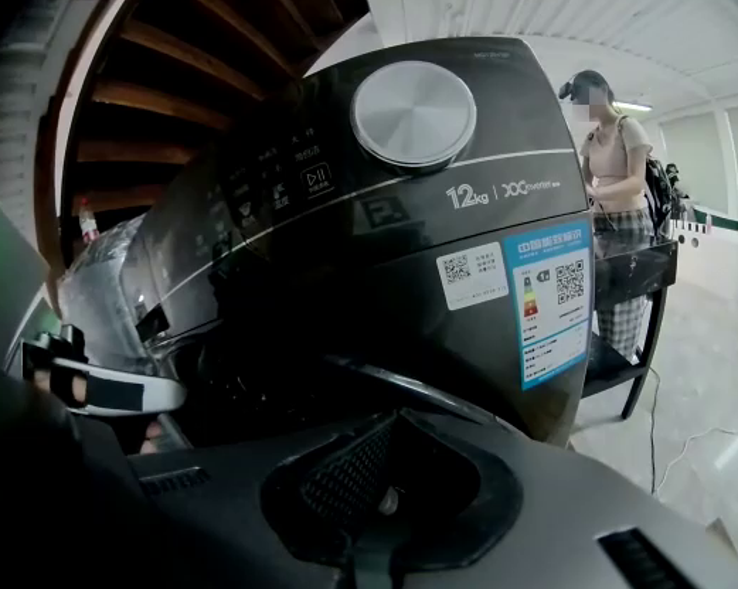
### Locate a round knob and estimate the distance from the camera (centimeters). Not visible? Then just say N/A.
[414, 113], 9 cm

### Depth of pixel [404, 138] from the viewer, in centimeters? Round it.
9

### From this vantage point, how far off is pixel [500, 351], in centimeters? Round it.
12

